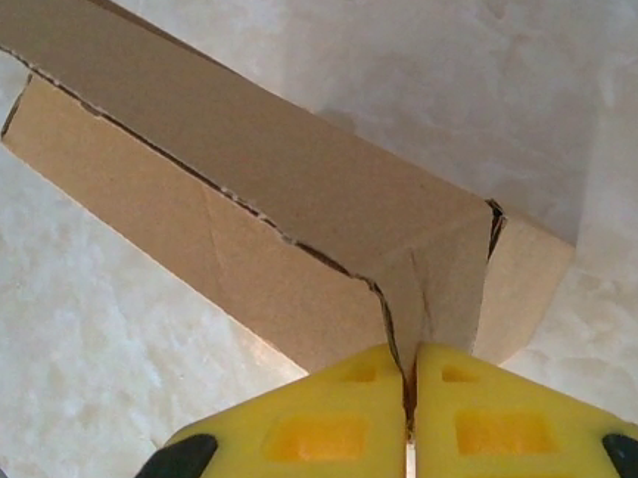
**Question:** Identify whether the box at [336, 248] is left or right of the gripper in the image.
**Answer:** left

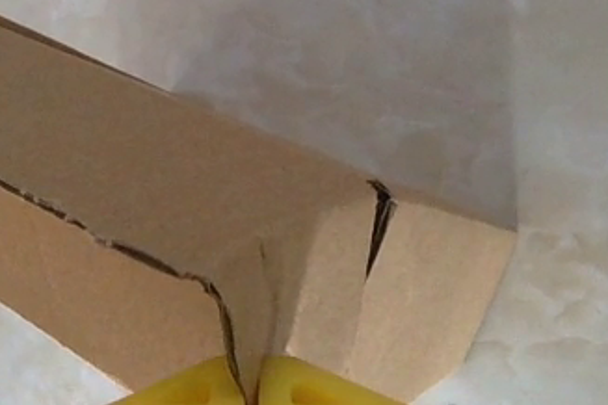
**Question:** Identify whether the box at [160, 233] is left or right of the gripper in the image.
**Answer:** left

